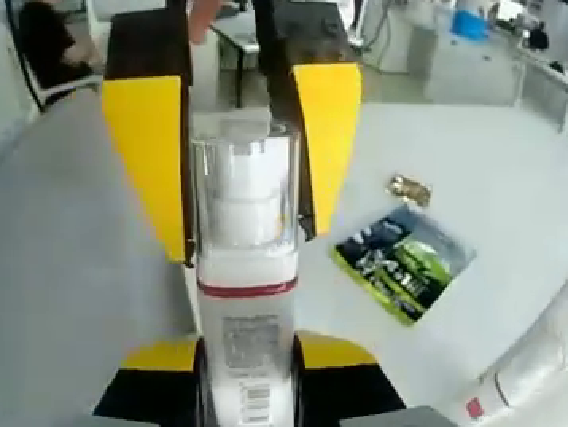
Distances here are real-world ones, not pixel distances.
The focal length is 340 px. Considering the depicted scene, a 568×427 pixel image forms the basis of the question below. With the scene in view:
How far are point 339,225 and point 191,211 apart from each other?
1.039ft

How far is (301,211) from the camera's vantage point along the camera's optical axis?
0.093 m

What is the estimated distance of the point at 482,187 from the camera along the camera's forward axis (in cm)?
49.3

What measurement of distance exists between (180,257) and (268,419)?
7.5 centimetres

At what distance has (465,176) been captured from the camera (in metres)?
0.513

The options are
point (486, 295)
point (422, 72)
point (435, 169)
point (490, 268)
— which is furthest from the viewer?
point (422, 72)

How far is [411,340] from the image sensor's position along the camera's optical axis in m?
0.275

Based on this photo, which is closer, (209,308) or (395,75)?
(209,308)

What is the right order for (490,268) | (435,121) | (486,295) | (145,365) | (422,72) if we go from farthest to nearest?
(422,72), (435,121), (490,268), (486,295), (145,365)

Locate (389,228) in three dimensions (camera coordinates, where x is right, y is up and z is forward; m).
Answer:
(0.124, -0.019, 0.386)

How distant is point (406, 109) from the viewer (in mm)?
721

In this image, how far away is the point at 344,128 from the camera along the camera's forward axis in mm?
90

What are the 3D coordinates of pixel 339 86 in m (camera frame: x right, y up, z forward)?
(0.016, 0.035, 0.088)

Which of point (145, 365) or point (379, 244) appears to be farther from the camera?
point (379, 244)

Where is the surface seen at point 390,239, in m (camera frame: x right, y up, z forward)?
(0.122, -0.031, 0.373)

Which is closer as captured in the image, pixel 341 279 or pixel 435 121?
pixel 341 279

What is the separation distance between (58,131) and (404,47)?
12.811ft

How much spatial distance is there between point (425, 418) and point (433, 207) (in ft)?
1.368

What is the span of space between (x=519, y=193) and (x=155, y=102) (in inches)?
24.47

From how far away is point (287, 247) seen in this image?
3.50 inches

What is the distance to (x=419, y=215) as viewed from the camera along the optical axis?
412 mm

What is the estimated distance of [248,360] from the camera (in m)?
0.097

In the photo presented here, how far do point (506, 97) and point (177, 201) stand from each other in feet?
9.208
